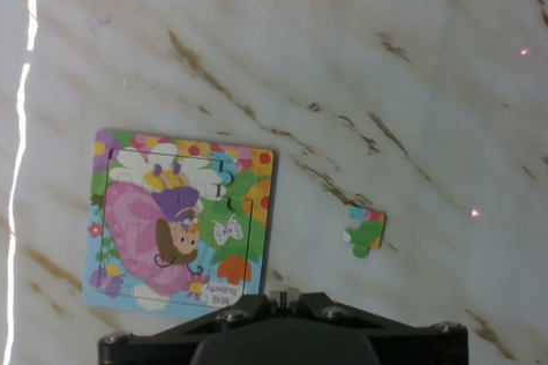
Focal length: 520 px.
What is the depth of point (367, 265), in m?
0.426
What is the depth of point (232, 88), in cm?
42.2
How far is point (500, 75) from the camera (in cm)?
40.5
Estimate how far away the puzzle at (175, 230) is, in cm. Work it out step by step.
Real size ≈ 14.9 cm
Edge pixels: (166, 314), (186, 140)
Size in pixels = √((186 - 166)² + (314 - 140)²) = 175 px
Distance from the camera = focal length × real size / size in pixels = 520 × 14.9 / 175 = 44.3 cm
